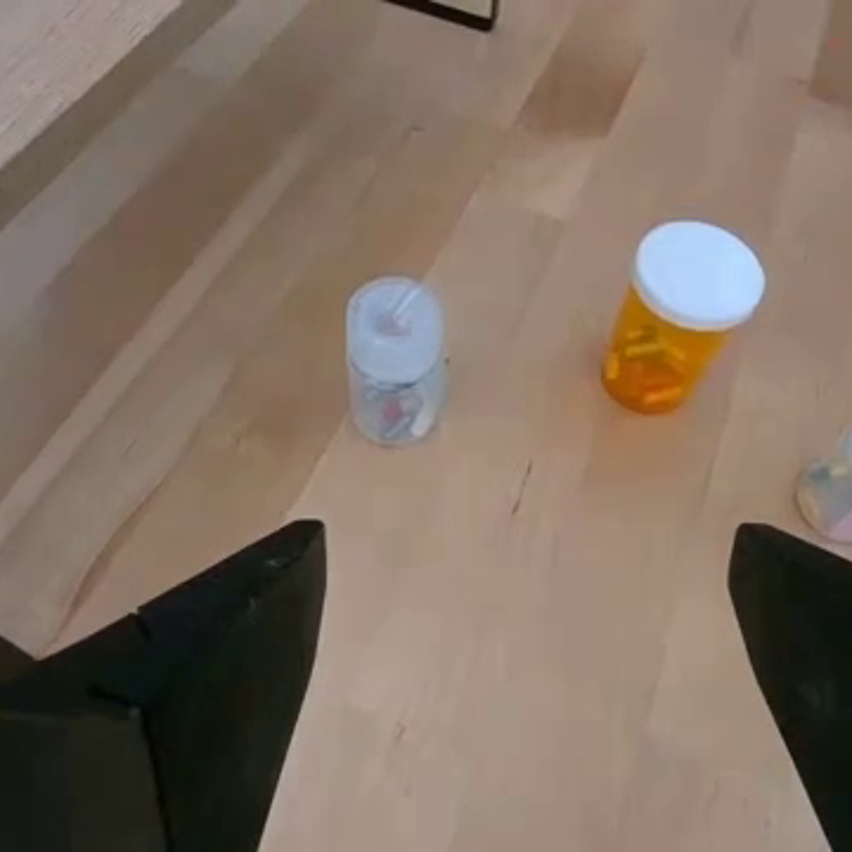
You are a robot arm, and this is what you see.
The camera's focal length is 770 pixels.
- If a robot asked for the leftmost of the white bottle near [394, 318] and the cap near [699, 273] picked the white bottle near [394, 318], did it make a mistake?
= no
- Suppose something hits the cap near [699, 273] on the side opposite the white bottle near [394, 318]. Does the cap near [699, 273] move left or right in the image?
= left
